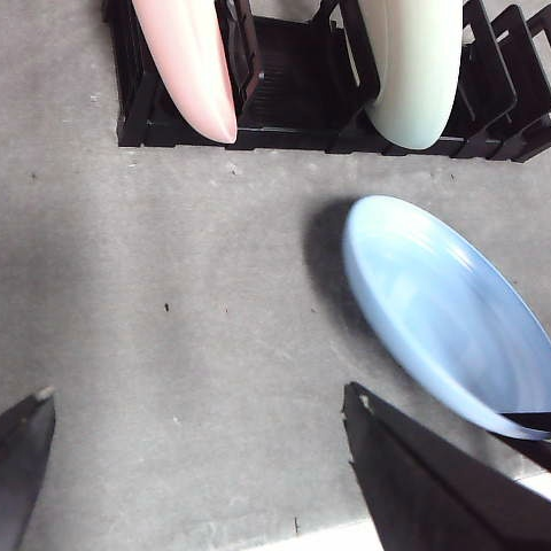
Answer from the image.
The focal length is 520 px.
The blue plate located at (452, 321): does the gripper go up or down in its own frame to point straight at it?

down

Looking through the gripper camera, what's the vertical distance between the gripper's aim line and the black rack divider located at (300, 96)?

up by 2 inches

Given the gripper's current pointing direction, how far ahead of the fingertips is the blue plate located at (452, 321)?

10 inches

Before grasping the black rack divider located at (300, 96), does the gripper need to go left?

no

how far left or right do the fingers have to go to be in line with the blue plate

right by 8 inches

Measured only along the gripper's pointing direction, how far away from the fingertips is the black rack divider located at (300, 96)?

13 inches

